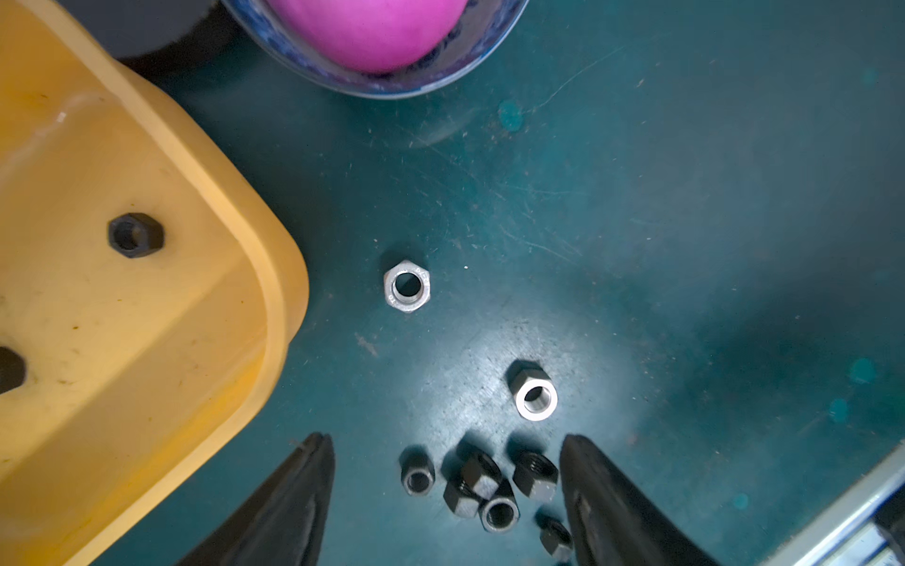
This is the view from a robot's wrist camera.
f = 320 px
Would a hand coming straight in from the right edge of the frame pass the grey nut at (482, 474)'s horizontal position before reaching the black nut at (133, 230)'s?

yes

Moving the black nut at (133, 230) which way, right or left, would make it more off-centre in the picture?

left

